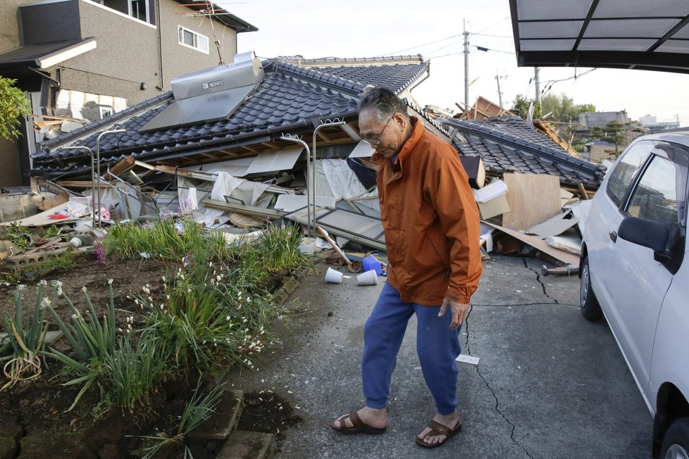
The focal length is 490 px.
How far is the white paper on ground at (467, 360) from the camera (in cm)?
374.4
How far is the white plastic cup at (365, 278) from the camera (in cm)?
553.9
